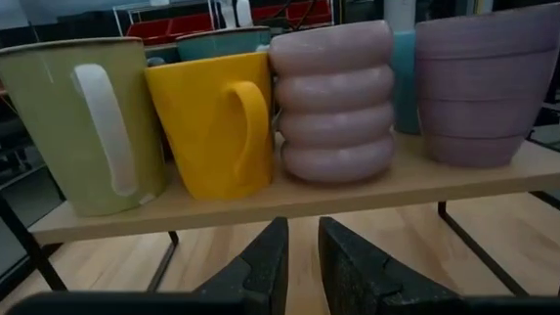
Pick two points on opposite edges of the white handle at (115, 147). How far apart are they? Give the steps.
Physical size ≈ 9.3 cm
Endpoints: (86, 64), (132, 194)
Apparent size = √((132 − 86)² + (194 − 64)²) = 138 px
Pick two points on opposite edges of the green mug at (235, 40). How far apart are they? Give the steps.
Physical size ≈ 8.9 cm
Endpoints: (177, 49), (269, 36)
Apparent size = √((269 − 177)² + (49 − 36)²) = 93 px
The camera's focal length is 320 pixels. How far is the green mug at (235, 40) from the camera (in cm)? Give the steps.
Distance = focal length × physical size / apparent size = 320 × 8.9 / 93 = 30.6 cm
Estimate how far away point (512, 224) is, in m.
0.404
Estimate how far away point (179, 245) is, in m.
0.435
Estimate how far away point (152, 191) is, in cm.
25.6
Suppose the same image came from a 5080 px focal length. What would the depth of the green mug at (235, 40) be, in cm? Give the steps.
Distance = focal length × physical size / apparent size = 5080 × 8.9 / 93 = 486.2 cm
